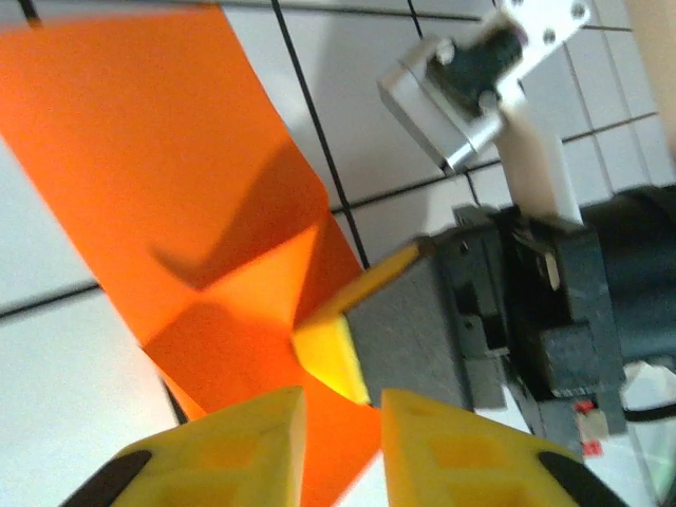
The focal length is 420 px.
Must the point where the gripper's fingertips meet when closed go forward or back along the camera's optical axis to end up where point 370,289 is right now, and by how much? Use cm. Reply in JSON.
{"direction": "forward", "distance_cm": 4.9}

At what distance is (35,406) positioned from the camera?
0.12 m

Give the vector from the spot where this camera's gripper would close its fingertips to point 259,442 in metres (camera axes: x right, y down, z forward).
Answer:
(-0.014, -0.004, -0.026)

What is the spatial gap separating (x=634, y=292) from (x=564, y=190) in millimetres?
35

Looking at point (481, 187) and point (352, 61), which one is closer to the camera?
point (352, 61)

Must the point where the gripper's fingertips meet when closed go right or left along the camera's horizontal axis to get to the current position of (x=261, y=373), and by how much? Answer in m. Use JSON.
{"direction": "left", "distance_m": 0.030}

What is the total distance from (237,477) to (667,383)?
18.20 inches

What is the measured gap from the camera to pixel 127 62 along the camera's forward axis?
151mm

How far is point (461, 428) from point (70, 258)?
0.13 metres

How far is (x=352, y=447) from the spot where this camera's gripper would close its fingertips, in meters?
0.10

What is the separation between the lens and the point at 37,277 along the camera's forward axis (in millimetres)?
127

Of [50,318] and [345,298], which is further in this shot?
[345,298]

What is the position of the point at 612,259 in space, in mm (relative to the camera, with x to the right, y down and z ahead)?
(82, 1, 123)

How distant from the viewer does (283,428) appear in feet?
0.24

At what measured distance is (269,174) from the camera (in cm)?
17.8

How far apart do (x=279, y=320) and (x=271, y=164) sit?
0.218 ft

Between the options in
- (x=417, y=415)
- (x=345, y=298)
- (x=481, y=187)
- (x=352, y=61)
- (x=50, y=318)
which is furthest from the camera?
(x=481, y=187)

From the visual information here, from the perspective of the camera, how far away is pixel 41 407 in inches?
4.84

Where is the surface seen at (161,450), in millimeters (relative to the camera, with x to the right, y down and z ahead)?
(-27, 30, 65)

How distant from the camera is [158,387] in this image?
14.2 centimetres

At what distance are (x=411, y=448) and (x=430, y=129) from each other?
9.8 centimetres

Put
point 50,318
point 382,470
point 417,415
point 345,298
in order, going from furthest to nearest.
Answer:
point 382,470, point 345,298, point 50,318, point 417,415

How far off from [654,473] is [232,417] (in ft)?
1.34

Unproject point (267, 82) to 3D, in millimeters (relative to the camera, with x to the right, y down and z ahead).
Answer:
(-30, -77, 186)

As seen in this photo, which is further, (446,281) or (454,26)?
(454,26)

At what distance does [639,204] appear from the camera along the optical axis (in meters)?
0.13

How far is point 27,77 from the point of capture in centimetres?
13.3
